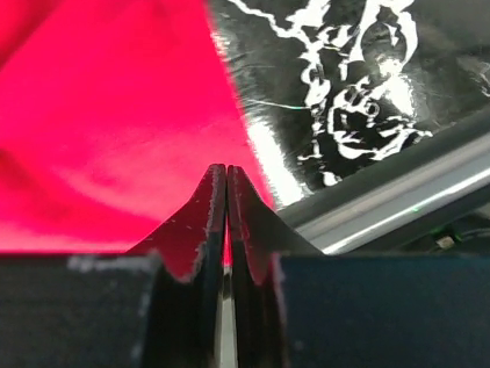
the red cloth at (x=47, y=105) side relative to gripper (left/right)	Left.
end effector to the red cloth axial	0.8 in.
